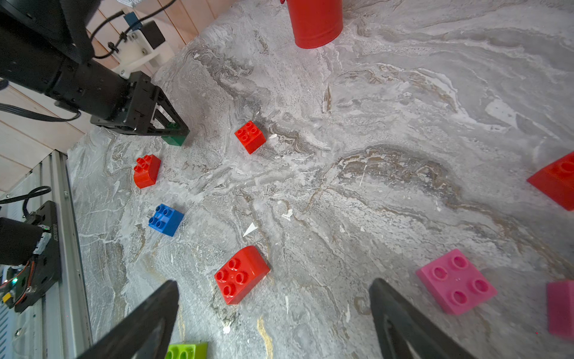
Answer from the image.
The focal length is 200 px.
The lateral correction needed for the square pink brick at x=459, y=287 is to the right.
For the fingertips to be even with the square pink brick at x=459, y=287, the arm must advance 1.4 inches.
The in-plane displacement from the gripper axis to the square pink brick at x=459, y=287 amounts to 5.3 inches to the right and 1.8 inches down.
